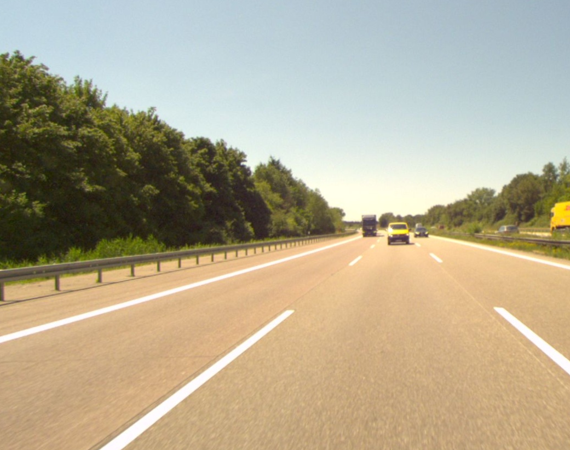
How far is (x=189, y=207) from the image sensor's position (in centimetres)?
4317

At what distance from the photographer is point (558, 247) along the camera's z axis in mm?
22791

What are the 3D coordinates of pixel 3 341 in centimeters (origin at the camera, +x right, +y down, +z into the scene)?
(-429, 189, 922)

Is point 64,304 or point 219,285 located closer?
point 64,304

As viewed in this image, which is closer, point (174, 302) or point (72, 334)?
point (72, 334)

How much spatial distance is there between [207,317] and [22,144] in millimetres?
22298

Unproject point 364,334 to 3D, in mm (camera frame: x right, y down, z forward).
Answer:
(1283, 1693, 7551)

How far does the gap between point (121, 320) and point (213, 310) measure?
67.1 inches

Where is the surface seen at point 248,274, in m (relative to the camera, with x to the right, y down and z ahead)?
(-1.07, 1.87, 19.36)

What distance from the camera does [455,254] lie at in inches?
989

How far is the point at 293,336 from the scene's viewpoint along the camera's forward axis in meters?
7.89

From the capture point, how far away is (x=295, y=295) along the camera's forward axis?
493 inches

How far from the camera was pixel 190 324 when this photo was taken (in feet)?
31.4

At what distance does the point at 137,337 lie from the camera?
28.6 feet

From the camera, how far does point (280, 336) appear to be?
793cm

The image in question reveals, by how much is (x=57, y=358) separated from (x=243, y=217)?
52.3m

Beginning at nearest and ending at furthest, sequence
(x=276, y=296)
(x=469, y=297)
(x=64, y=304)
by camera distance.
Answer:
1. (x=469, y=297)
2. (x=276, y=296)
3. (x=64, y=304)

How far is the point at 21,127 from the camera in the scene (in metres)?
28.2

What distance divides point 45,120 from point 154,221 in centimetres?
1233

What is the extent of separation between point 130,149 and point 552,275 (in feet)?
111

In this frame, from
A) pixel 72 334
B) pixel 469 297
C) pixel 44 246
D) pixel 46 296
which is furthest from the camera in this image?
pixel 44 246

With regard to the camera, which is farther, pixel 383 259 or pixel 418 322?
pixel 383 259

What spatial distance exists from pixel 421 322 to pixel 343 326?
1.34m
